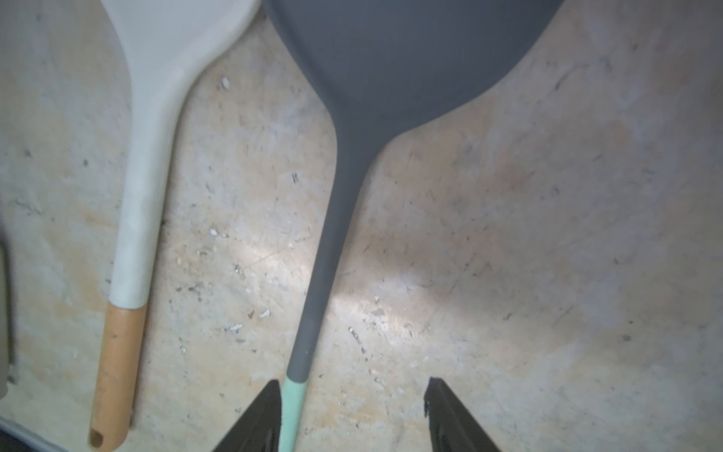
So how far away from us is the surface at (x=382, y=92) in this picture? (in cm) It's roughly 9.7 centimeters from the lens.
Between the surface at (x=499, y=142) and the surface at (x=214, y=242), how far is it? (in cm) I'd say 13.7 centimeters.
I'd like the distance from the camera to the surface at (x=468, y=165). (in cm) Looks like 10.0 centimeters.
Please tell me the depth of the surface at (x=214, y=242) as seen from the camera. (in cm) The surface at (x=214, y=242) sits about 13.1 centimeters away.
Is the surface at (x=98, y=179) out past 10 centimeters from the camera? Yes
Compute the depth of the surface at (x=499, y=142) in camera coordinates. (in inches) The surface at (x=499, y=142) sits about 3.8 inches away.
